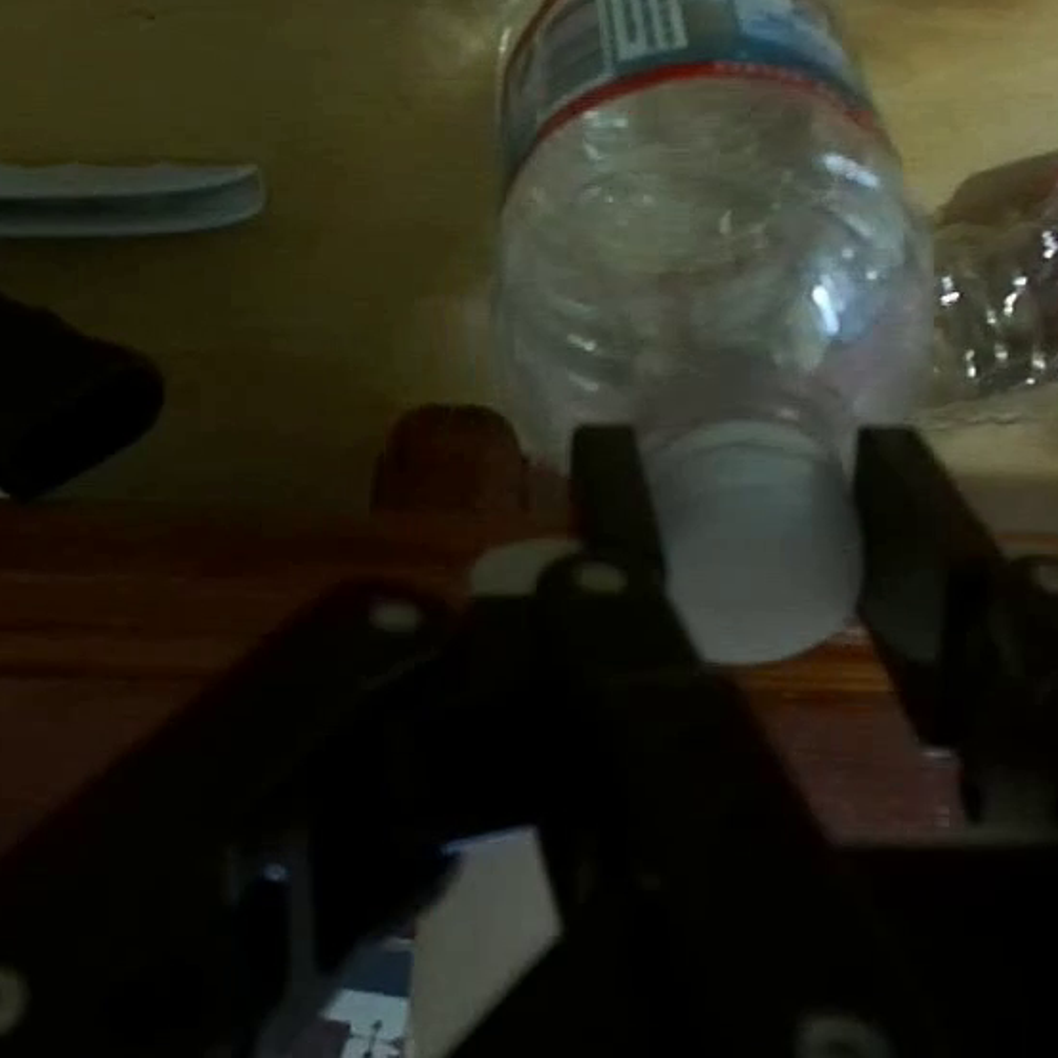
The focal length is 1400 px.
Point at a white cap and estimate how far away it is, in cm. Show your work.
Position in the image: (751, 482)
Edges: (739, 423), (781, 658)
Size in the image = sqrt((781 - 739)**2 + (658 - 423)**2) = 239 px
Physical size ~ 2.8 cm
Depth = focal length * physical size / size in the image = 1400 * 2.8 / 239 = 16.4 cm
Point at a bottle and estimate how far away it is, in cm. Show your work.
Position in the image: (709, 268)
Edges: (500, 212), (921, 219)
Size in the image = sqrt((921 - 500)**2 + (219 - 212)**2) = 421 px
Physical size ~ 5.7 cm
Depth = focal length * physical size / size in the image = 1400 * 5.7 / 421 = 19.0 cm
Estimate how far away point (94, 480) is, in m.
0.449
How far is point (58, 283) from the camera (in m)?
0.400
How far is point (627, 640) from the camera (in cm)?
11.7
